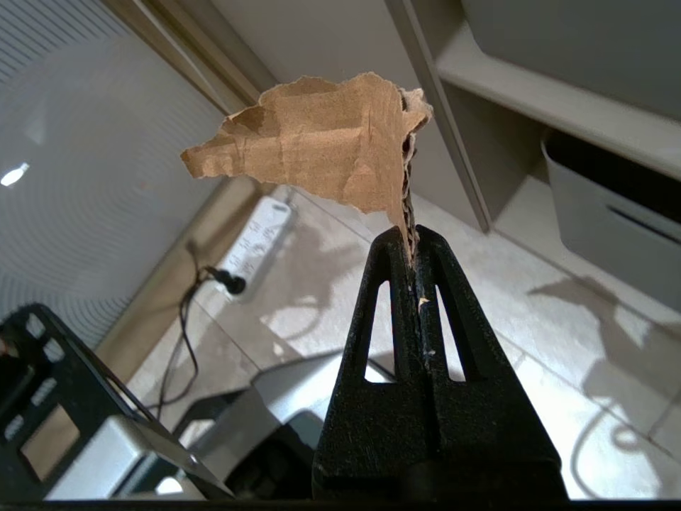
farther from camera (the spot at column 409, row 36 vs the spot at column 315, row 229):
spot at column 315, row 229
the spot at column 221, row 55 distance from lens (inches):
29.5
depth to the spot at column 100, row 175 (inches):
31.9
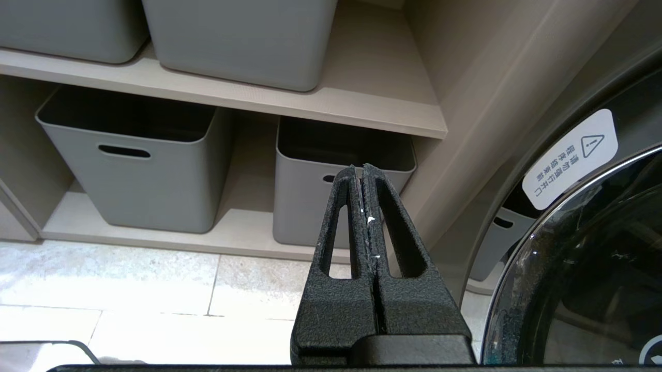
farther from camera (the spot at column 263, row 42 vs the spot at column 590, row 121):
spot at column 263, row 42
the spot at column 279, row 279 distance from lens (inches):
30.6
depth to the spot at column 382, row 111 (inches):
20.5
